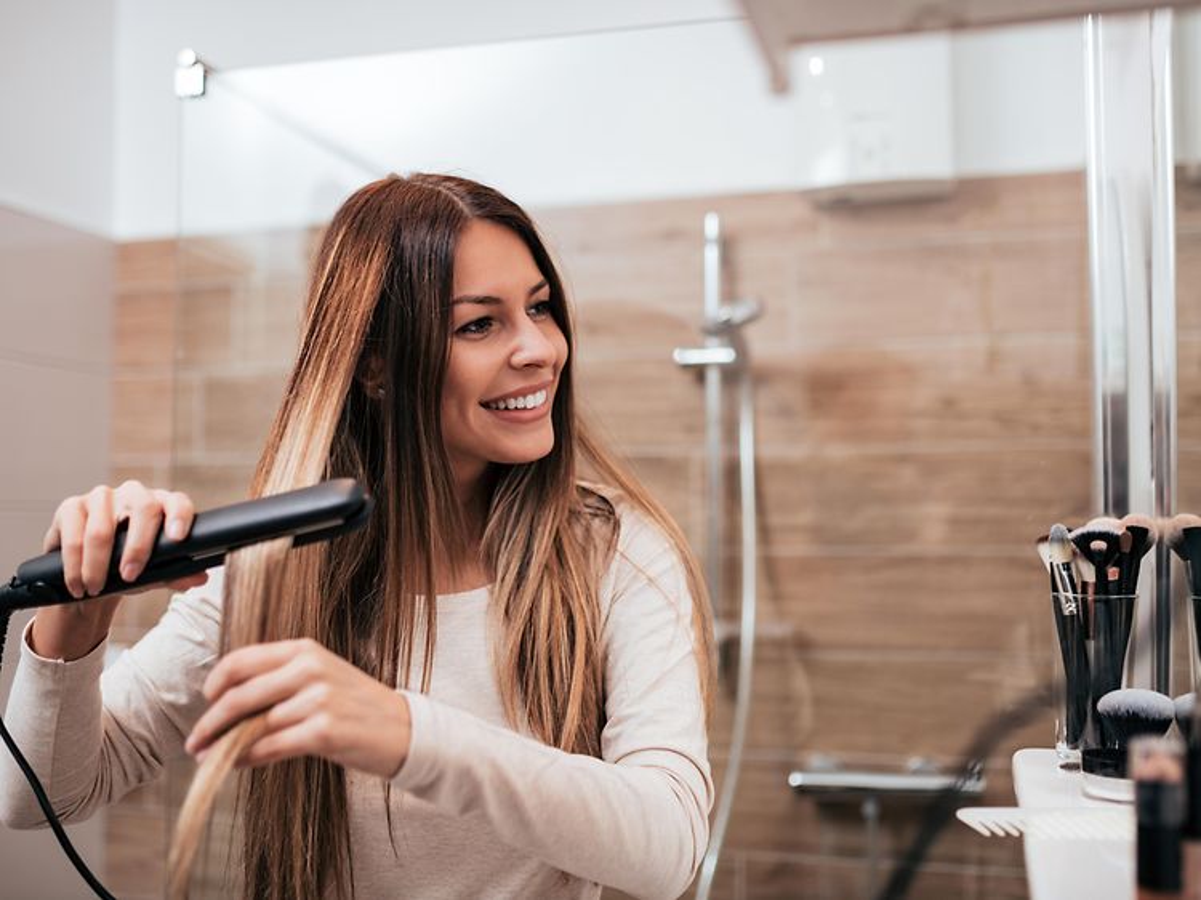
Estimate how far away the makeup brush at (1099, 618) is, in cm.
80.8
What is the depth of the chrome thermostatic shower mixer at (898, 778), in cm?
141.2
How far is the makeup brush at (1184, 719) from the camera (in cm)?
69.1
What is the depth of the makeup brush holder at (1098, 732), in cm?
80.3
